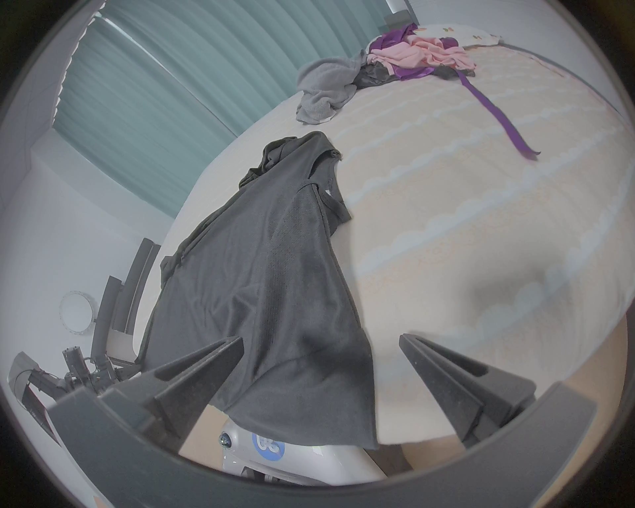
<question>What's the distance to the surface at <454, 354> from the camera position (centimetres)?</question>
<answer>5.6 centimetres</answer>
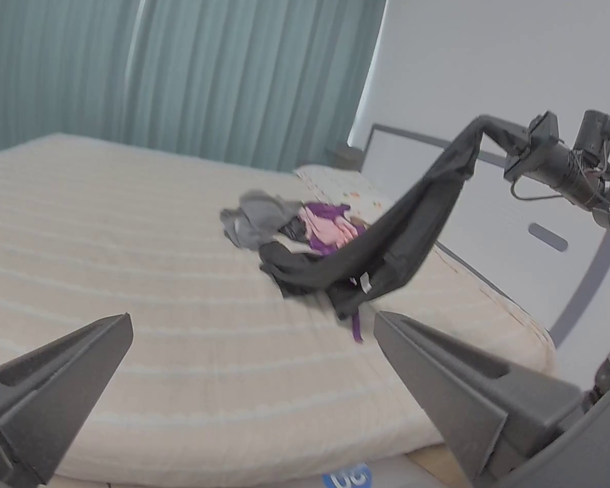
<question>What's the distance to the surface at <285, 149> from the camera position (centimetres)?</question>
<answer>189.4 centimetres</answer>
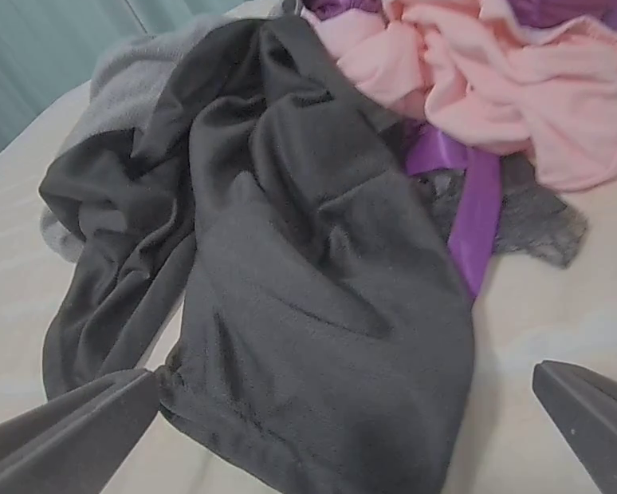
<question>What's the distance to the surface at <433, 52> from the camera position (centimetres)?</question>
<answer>20.4 centimetres</answer>
